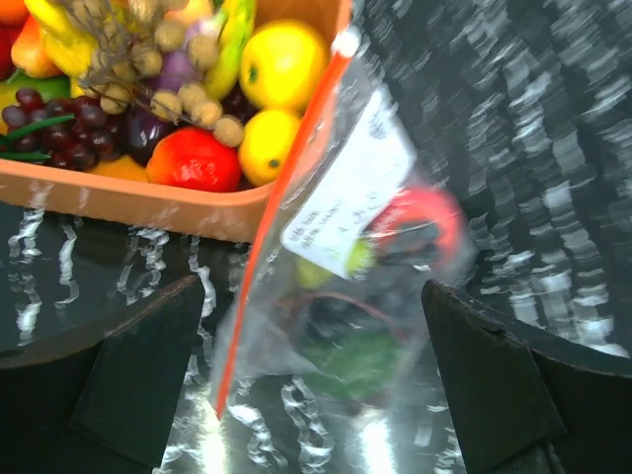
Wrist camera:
After a 8cm push forward along its pointing axis, is the end effector still shy of the white printed label near [365, 177]? (Y/N)

Y

For alignment with the white printed label near [365, 177], what lateral step should the arm take, in cm?

right by 3.5cm

